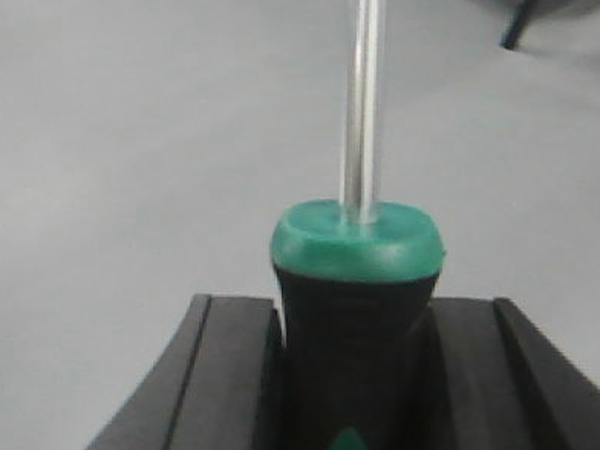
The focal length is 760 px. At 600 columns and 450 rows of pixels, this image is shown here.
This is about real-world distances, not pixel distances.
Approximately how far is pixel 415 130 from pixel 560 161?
0.375 m

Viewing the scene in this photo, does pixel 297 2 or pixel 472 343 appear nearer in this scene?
pixel 472 343

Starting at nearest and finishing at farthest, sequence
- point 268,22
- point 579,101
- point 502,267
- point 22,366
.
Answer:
point 22,366, point 502,267, point 579,101, point 268,22

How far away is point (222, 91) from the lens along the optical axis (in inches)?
83.57

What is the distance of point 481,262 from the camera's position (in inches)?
63.37

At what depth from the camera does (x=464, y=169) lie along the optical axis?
6.012 feet

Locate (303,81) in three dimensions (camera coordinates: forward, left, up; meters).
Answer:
(2.147, -0.010, 0.411)

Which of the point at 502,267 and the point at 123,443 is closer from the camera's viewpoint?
the point at 123,443

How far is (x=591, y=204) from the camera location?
5.648 ft

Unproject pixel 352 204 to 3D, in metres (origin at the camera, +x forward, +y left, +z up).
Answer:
(0.108, -0.008, 0.003)

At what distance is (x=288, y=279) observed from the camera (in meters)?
0.098

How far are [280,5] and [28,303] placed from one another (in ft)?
4.418

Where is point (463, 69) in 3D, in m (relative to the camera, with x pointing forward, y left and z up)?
(2.159, -0.476, 0.454)

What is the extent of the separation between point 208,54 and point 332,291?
225.0 centimetres

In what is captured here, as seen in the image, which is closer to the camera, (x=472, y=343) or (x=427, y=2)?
(x=472, y=343)

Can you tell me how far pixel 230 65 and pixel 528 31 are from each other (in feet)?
3.079

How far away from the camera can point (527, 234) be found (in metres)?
1.661

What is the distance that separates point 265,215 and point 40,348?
537 mm

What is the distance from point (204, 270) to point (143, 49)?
955 millimetres

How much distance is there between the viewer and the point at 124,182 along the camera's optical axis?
1850mm

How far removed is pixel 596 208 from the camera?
1708mm

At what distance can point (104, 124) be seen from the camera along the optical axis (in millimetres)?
2029

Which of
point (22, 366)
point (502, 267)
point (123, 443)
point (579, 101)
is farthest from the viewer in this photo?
point (579, 101)
